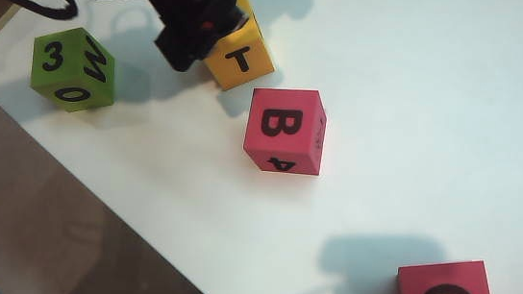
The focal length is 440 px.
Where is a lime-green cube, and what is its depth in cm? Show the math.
Location: (73, 68)
Edges: (72, 29), (72, 110)
Apparent span = 110 - 29 = 81 px
Actual span ≈ 7.5 cm
Depth = focal length · actual span / apparent span = 440 · 7.5 / 81 = 40.7 cm
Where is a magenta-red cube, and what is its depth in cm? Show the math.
Location: (286, 121)
Edges: (281, 171), (288, 89)
Apparent span = √((288 - 281)² + (171 - 89)²) = 82 px
Actual span ≈ 6.4 cm
Depth = focal length · actual span / apparent span = 440 · 6.4 / 82 = 34.3 cm
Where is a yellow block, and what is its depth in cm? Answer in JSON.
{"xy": [237, 59], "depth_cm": 36.6}
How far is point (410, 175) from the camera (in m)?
0.34
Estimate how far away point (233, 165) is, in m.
0.38
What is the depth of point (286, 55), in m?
0.40
